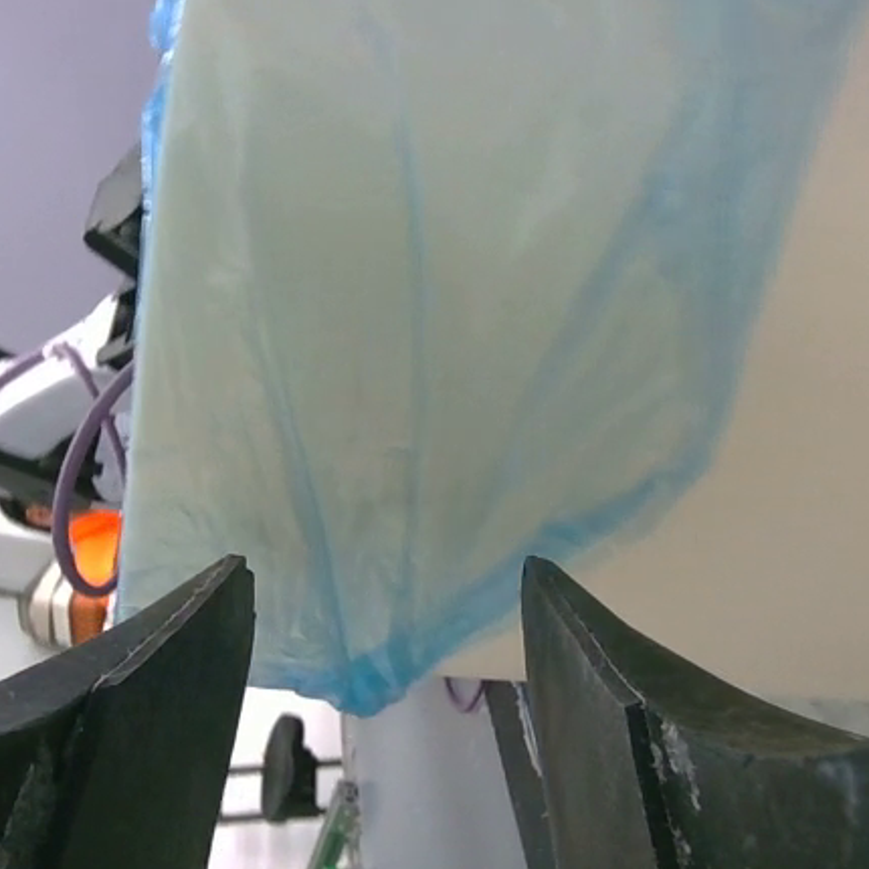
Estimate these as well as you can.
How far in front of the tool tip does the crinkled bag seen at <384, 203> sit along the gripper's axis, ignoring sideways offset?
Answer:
0.017 metres.
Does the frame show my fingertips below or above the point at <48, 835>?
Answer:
Above.
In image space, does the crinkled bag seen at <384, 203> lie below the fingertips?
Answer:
Nope.
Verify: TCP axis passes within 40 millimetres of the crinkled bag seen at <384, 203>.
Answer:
Nope.
